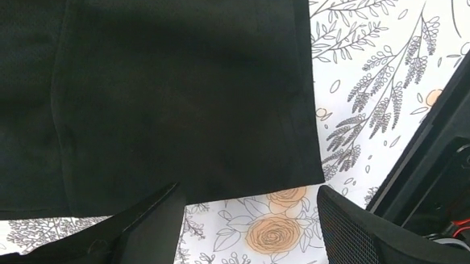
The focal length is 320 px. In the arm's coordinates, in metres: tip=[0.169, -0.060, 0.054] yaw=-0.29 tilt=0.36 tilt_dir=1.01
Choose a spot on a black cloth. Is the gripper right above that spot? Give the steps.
Black cloth: at (155, 72)
Spot straight below the gripper: (242, 147)
Error right in the image ≈ -0.044 m
Error up in the image ≈ 0.045 m
Image right, in the arm's axes = (cos(yaw), sin(yaw)) = (cos(-0.29), sin(-0.29)) = (0.958, -0.286)
Image up, in the arm's axes = (-sin(yaw), cos(yaw)) = (0.286, 0.958)
Move = error right · image right + error up · image up = -0.044 · (0.958, -0.286) + 0.045 · (0.286, 0.958) = (-0.029, 0.056) m
Target = tip + move = (0.169, -0.060) + (-0.029, 0.056) = (0.140, -0.004) m
Distance to move = √((-0.029)² + 0.056²) = 0.063 m
Lined up (within 0.02 m)? 0.063 ≥ 0.02, so no
